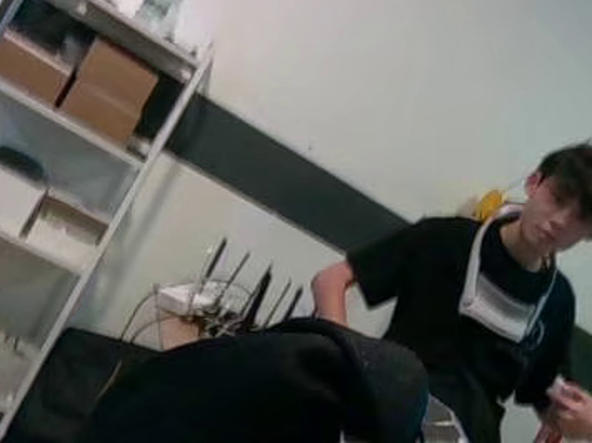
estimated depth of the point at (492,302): 128.5 centimeters.
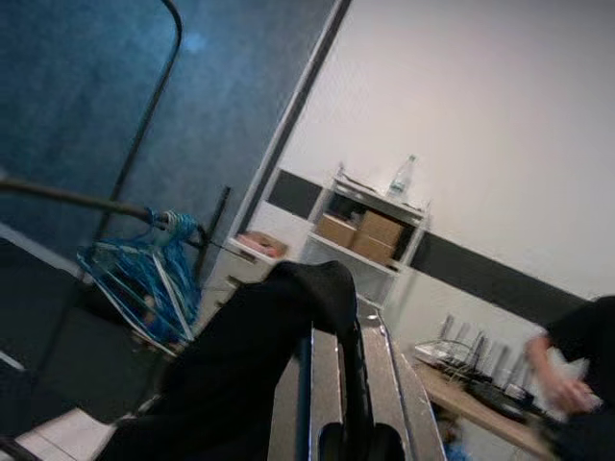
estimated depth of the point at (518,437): 113.5 centimeters.
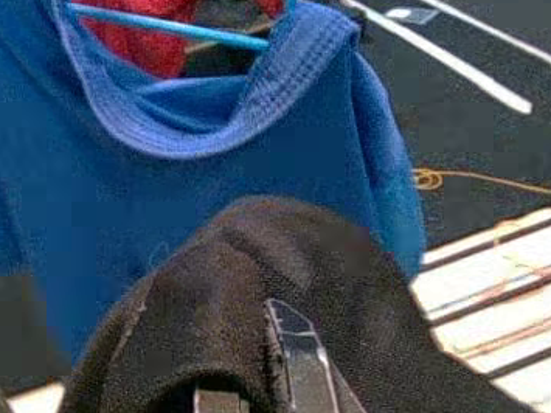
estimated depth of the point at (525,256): 114.3 centimeters.
